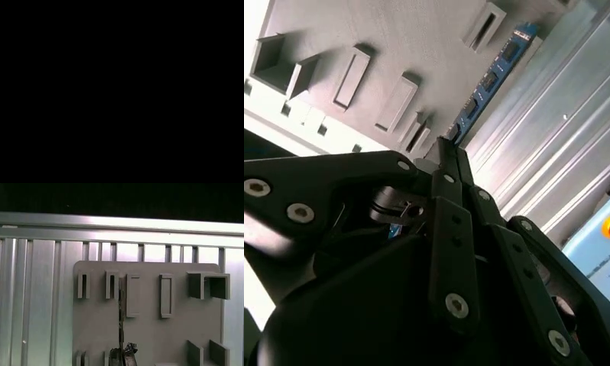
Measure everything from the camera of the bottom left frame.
The grey slotted holder at column 152, row 335 sits 31.0 cm from the camera.
From the viewpoint of this photo, the spot at pixel column 34, row 364 is 30.2 cm away.
Measured from the camera, the ribbed metal table at column 15, row 313 is 29.8 cm away.
Comparing the spot at pixel column 122, row 214 with the spot at pixel column 216, row 358, the nearer to the camera is the spot at pixel column 216, row 358.
Measured from the camera, the spot at pixel column 45, row 209 is 105.7 cm away.
